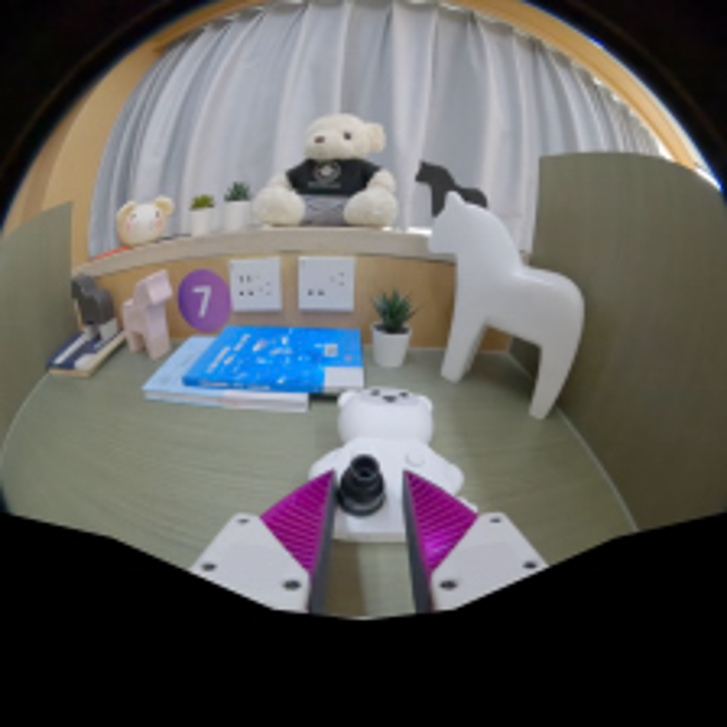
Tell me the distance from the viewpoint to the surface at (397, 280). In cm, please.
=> 43.1
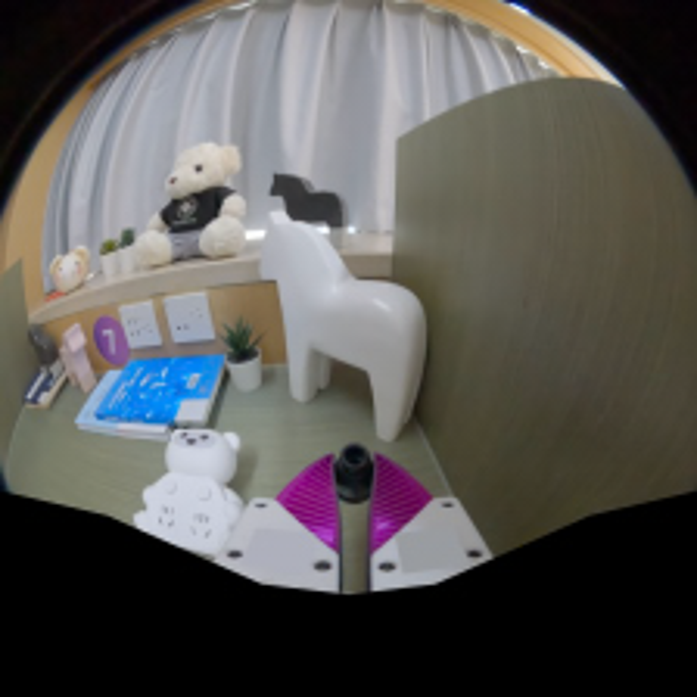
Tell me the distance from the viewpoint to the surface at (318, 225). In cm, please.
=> 43.3
